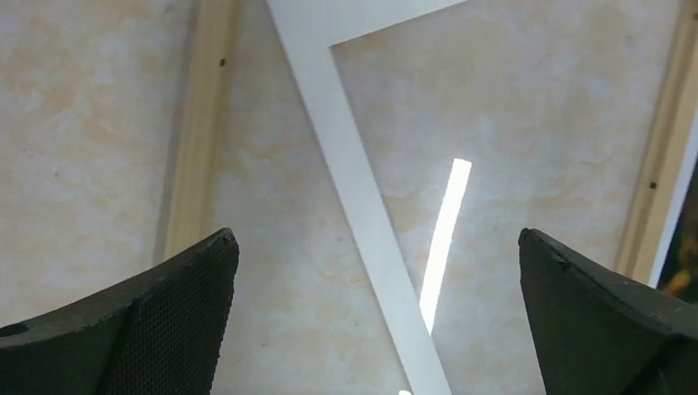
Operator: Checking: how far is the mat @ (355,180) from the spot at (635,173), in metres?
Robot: Somewhere around 0.210m.
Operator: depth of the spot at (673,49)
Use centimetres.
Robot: About 32.4cm from the camera.
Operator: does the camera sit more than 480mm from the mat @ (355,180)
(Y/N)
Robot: N
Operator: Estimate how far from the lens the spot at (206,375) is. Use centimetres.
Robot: 12.5cm.
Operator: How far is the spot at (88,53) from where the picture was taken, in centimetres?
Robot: 26.8cm, roughly.
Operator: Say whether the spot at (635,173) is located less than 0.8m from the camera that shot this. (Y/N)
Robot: Y
